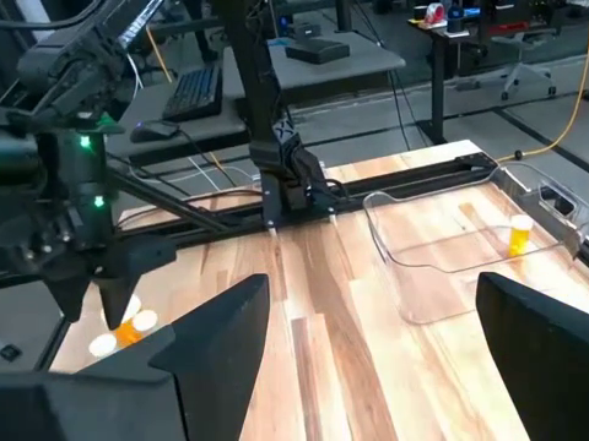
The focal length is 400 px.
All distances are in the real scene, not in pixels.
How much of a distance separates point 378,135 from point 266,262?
2555 mm

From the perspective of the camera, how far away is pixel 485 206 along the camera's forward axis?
0.637m

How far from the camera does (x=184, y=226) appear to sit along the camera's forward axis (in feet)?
2.410

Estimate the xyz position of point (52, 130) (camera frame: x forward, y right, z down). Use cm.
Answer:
(36.4, -20.7, -7.8)

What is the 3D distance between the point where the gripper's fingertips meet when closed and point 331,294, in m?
0.446

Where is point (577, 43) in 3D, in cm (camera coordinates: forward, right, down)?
(336.6, 261.7, -165.0)

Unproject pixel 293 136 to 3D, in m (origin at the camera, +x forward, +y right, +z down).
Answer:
(0.652, 0.001, -0.138)

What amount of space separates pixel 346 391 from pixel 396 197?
378 millimetres

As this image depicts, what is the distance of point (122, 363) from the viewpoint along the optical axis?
2.51 inches

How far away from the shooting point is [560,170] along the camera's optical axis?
213.8 cm

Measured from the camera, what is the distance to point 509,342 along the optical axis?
0.083m

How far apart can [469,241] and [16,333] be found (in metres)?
1.989

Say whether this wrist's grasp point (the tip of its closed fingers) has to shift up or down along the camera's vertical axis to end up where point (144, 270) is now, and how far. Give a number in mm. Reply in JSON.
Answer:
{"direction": "down", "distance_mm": 30}

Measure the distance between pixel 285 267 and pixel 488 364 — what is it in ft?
1.029

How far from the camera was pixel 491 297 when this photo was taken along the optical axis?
92 millimetres

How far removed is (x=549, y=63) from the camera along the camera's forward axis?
346.4 centimetres

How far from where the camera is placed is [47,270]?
0.389m

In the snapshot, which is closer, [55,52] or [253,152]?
[55,52]

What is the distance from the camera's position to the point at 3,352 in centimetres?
174.1

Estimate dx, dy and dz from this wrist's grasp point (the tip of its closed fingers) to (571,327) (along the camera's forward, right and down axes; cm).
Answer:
(-4.2, 2.7, 0.1)

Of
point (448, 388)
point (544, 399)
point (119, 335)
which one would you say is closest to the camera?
point (544, 399)

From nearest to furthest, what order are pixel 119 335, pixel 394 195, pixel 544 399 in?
pixel 544 399 < pixel 119 335 < pixel 394 195

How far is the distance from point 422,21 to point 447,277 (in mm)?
2509

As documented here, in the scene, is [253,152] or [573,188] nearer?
[253,152]

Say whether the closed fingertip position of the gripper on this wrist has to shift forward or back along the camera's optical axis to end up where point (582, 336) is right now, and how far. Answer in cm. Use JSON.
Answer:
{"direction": "back", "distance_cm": 4.5}

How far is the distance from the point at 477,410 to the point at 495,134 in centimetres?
273.0

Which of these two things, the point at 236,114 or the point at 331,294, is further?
the point at 236,114
